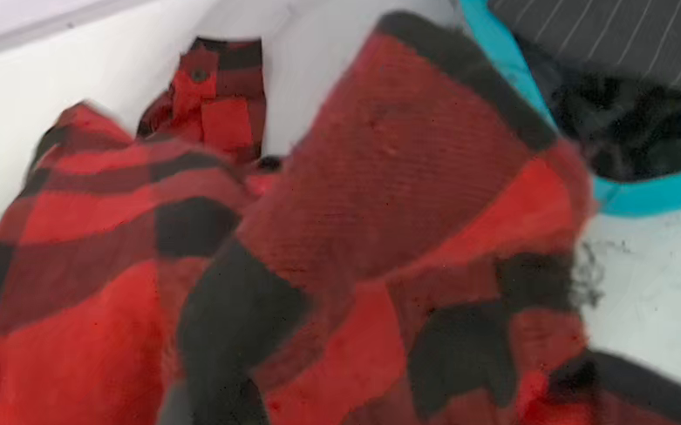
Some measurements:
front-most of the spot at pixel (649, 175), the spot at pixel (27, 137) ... the spot at pixel (649, 175)
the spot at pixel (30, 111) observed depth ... 48.6 cm
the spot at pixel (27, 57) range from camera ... 50.4 cm
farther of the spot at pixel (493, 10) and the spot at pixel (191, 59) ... the spot at pixel (191, 59)
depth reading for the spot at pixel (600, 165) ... 34.7 cm
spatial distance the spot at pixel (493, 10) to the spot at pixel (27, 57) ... 42.3 cm
